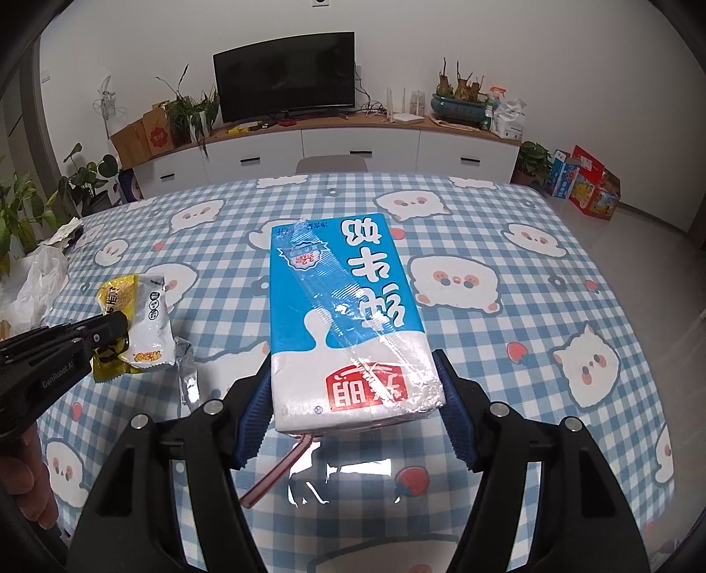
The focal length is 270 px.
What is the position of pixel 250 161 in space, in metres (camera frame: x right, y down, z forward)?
(-0.567, -0.649, 1.223)

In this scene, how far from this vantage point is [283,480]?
0.15 m

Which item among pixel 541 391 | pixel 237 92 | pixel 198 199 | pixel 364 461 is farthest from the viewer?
pixel 237 92

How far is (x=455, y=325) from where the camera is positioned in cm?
23.6

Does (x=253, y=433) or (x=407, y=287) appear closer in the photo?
(x=253, y=433)

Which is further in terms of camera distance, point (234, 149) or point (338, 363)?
point (234, 149)

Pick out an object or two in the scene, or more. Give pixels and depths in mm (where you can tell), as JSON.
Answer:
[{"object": "torn foil scrap", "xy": [188, 375], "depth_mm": 193}, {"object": "red straw", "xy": [275, 470]}]

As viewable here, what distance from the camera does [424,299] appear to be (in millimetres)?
257

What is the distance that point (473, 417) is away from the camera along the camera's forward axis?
0.07 meters

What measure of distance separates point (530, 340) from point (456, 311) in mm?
82

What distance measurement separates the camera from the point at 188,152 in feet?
3.69

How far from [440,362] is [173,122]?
163.3cm

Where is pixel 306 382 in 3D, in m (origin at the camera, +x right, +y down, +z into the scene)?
(-0.020, 0.035, 0.096)

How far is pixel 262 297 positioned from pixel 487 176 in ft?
4.75

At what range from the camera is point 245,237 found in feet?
1.06

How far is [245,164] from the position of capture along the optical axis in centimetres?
122.6

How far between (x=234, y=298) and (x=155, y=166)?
156.5 cm

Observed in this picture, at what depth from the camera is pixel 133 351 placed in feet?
0.46
